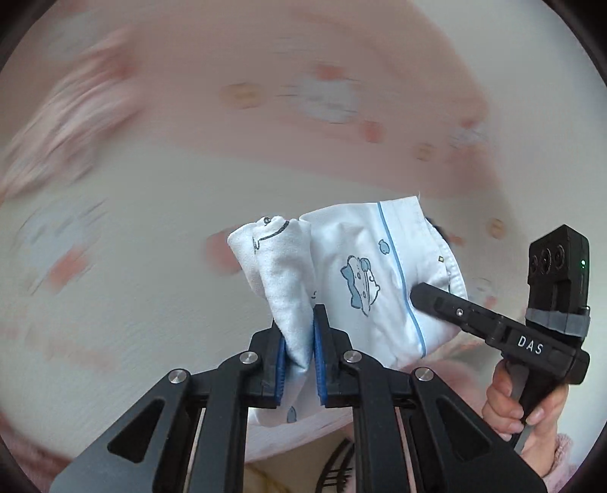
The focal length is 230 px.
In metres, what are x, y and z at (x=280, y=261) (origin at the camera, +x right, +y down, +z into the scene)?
(-0.010, 0.003, 0.107)

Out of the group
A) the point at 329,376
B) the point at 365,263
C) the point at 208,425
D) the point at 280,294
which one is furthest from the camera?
the point at 365,263

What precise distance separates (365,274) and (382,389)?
0.094 m

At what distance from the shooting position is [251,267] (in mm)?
114

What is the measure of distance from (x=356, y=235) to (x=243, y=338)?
16.6 centimetres

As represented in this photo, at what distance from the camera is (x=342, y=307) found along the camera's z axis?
13.4 cm

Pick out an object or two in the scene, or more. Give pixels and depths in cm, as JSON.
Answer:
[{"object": "white garment", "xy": [364, 277], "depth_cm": 14.7}]

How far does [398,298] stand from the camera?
14.8cm

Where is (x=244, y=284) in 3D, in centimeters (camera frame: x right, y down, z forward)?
(-6.6, 3.4, 25.5)

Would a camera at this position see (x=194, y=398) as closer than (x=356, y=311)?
Yes

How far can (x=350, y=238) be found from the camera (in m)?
0.153

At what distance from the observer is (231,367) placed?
7.2 cm

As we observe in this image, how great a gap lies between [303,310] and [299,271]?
2.0cm

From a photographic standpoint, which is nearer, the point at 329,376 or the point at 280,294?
the point at 329,376

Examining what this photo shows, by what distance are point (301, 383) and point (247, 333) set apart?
6.21 inches

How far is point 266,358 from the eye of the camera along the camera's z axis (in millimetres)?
81

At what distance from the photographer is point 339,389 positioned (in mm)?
68

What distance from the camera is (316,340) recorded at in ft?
0.309
